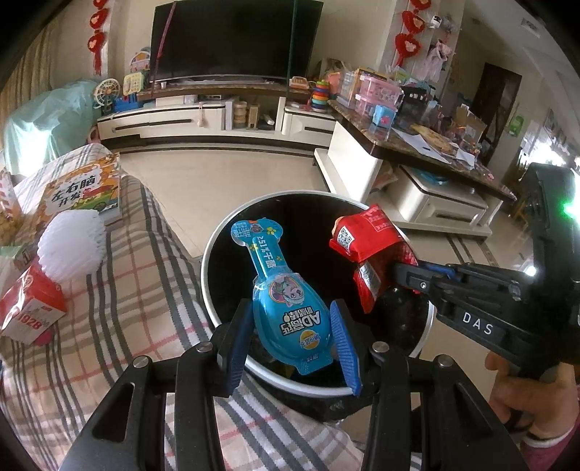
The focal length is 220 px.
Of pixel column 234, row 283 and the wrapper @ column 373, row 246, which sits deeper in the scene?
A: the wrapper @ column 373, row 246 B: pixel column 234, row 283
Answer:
B: pixel column 234, row 283
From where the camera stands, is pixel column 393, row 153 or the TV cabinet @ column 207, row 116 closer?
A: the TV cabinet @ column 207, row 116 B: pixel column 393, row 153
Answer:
B: pixel column 393, row 153
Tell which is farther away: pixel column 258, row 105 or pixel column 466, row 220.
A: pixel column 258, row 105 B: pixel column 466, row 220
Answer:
A: pixel column 258, row 105
